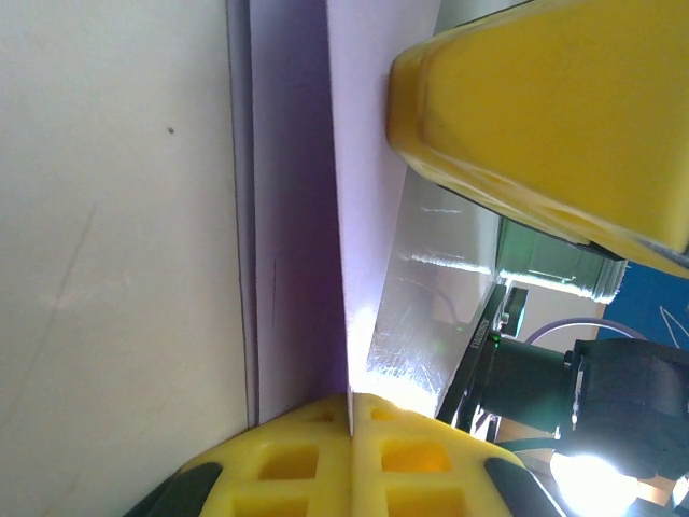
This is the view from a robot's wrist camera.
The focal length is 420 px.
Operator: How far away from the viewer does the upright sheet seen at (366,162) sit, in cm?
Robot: 7.1 cm
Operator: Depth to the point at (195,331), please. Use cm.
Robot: 6.0 cm
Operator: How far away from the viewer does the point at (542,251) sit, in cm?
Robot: 33.4 cm
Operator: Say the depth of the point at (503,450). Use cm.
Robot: 6.5 cm
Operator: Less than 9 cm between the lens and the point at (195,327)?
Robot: Yep
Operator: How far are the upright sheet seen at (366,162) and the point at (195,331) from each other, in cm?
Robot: 3.8 cm
